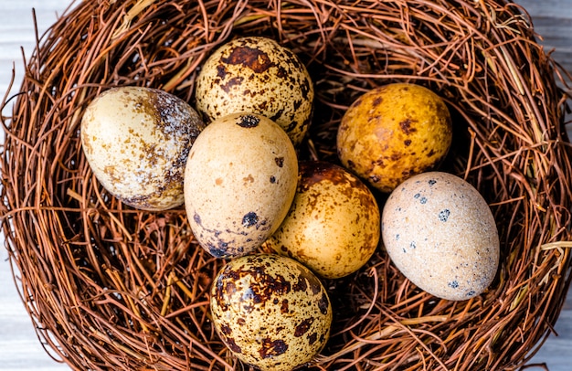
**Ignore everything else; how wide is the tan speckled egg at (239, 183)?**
1.0 in

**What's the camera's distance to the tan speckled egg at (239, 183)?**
6.9 in

